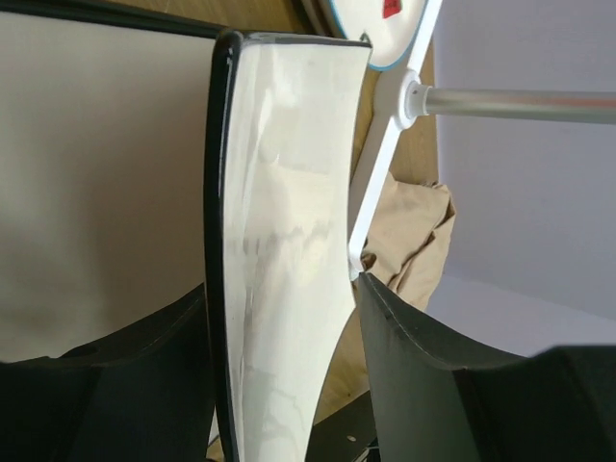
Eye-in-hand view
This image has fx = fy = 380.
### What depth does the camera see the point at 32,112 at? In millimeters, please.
About 127 millimeters from the camera.

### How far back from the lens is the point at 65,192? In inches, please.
It's 6 inches away.

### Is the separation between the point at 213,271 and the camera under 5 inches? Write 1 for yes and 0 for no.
1

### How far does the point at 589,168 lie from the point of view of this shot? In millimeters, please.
Around 518 millimeters.

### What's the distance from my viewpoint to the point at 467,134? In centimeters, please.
The depth is 57 centimeters.

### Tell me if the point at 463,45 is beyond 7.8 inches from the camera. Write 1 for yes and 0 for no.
1

